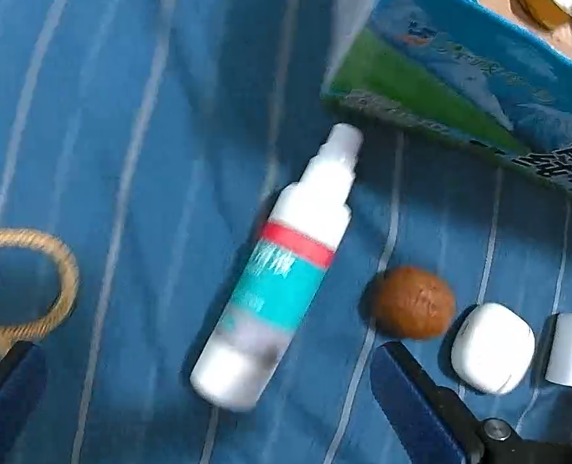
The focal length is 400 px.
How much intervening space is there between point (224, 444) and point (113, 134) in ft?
0.53

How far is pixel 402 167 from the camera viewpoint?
0.19 metres

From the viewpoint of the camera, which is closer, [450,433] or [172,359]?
[450,433]

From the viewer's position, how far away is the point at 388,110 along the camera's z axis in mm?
169

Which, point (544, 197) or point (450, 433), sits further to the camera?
point (544, 197)

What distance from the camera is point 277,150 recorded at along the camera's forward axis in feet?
0.60

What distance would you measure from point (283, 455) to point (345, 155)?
149 mm

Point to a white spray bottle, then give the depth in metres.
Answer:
[276, 267], 0.154 metres

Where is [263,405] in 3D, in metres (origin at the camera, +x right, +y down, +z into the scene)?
(-0.008, 0.084, 0.182)

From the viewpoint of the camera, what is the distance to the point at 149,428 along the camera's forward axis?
17.4 centimetres

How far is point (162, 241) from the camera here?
0.17 meters

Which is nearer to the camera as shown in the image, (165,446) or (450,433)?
(450,433)

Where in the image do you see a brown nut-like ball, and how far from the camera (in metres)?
[410, 303], 0.171 metres

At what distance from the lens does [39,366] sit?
89 mm

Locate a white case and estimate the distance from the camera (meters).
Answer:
(492,349), 0.183 meters

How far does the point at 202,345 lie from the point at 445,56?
0.504 ft

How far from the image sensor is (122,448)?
6.74 inches

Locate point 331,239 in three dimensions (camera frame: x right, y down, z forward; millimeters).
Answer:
(18, 3, 160)

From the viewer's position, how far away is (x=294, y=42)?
0.18 meters

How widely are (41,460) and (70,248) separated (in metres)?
0.12
